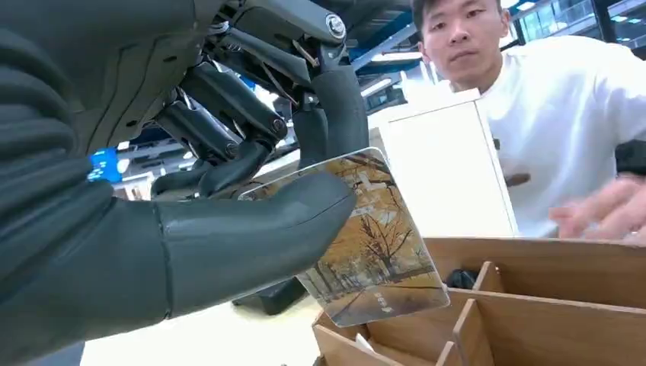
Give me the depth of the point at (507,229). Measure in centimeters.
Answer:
48.2 centimeters.
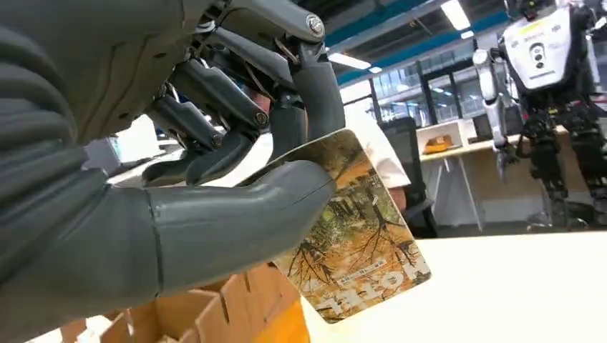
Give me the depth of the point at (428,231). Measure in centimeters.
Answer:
110.8 centimeters.
